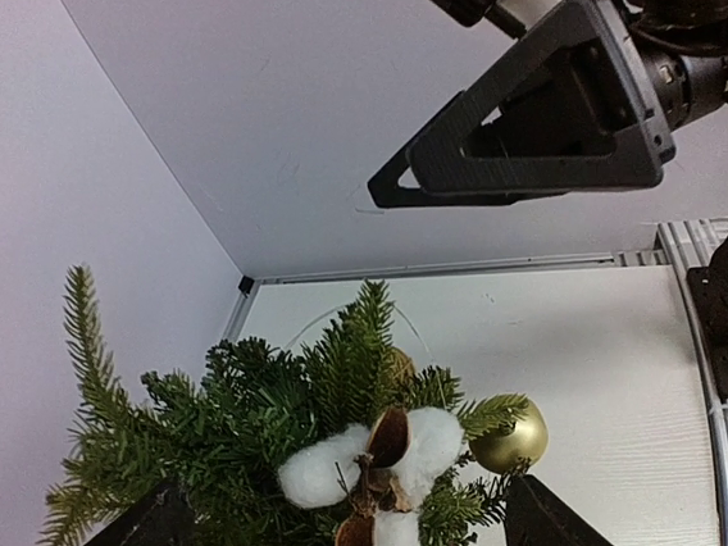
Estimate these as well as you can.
depth of the spot at (563,542) = 6.4 centimeters
cotton boll pixel = (377,478)
the spot at (413,509) distance from viewpoint = 16.0 centimeters
